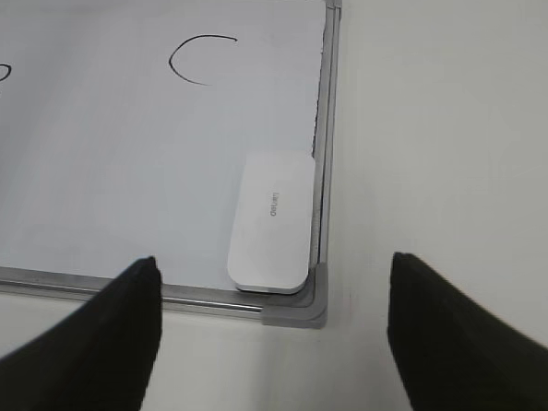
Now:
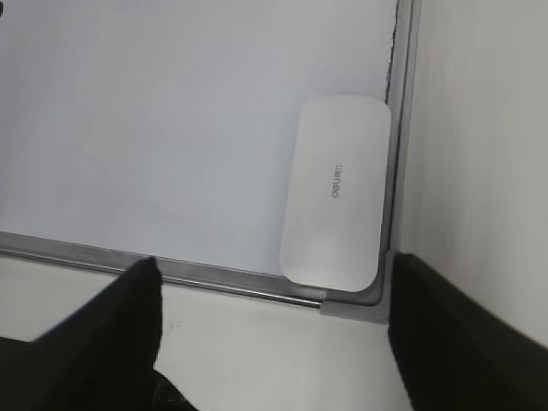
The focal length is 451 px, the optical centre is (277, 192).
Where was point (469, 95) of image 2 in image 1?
[374, 157]
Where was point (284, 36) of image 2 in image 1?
[233, 116]
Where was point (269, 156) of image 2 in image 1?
[219, 198]
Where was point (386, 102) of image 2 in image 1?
[312, 159]
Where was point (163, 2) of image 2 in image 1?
[136, 93]
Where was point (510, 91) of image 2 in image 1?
[404, 154]
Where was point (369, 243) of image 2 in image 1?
[301, 251]
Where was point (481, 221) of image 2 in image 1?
[390, 243]
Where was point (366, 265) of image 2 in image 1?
[299, 268]
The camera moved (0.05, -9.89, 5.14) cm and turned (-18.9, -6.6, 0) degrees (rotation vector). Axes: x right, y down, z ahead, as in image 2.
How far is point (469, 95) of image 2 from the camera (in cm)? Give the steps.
In image 1: (374, 157)
Lens distortion: small
Without the rotation = (374, 157) rotated by (18.9, 6.6, 0) degrees = (442, -7)
Parallax in y = -7 − 95 = -102 px
Pixels from centre = -7 − 192 = -199 px
Depth = (focal length × move down − pixels from centre × move ahead) / parallax = (451 × (-9.89) − (-199) × 5.14) / (-102) = (-4460.39 − (-1022.86)) / (-102) = -3437.53 / (-102) = 33.7 cm
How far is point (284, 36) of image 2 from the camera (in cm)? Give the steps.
In image 1: (233, 116)
Lens distortion: small
Without the rotation = (233, 116) rotated by (18.9, 6.6, 0) degrees = (283, -52)
Parallax in y = -52 − 36 = -88 px
Pixels from centre = -52 − 192 = -244 px
Depth = (focal length × move down − pixels from centre × move ahead) / parallax = (451 × (-9.89) − (-244) × 5.14) / (-88) = (-4460.39 − (-1254.16)) / (-88) = -3206.23 / (-88) = 36.4 cm
